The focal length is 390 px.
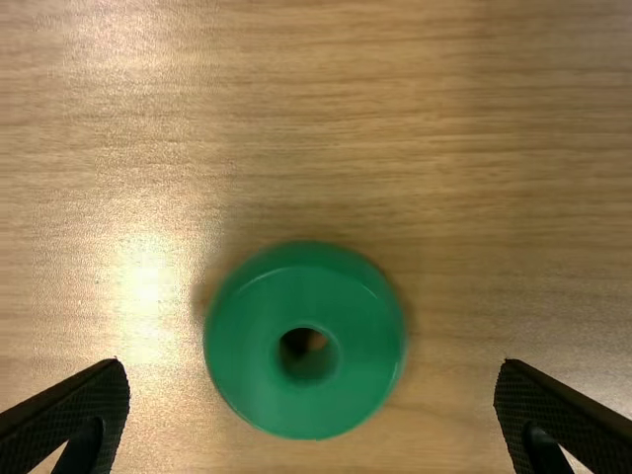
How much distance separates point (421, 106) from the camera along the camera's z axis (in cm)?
11.0

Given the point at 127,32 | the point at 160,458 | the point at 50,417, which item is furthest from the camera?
the point at 160,458

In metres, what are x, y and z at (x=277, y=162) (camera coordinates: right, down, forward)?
(-0.009, -0.022, 0.113)

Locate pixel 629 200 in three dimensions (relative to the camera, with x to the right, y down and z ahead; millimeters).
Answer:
(96, -11, 114)

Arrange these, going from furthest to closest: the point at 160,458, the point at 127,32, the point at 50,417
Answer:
the point at 160,458 > the point at 127,32 > the point at 50,417

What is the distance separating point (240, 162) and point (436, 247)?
0.064 metres

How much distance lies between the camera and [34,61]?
0.108 m

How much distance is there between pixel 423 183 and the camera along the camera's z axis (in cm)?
11.4

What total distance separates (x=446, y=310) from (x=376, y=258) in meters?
0.028

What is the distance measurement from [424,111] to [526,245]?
2.04 inches

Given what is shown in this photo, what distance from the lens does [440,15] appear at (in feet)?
0.345

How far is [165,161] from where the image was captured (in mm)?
113

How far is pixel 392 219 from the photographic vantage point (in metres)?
0.116

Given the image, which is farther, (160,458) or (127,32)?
(160,458)

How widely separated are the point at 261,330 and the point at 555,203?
9.4cm

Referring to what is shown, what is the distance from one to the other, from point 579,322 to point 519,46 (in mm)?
87

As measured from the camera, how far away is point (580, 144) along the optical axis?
0.365 ft

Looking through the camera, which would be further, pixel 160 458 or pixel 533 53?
pixel 160 458

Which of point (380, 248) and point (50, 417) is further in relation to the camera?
point (380, 248)

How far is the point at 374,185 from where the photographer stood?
114 millimetres

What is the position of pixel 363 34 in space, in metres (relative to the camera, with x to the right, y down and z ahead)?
(0.015, -0.057, 0.106)

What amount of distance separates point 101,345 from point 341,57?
0.380ft

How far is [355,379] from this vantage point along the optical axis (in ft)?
0.338
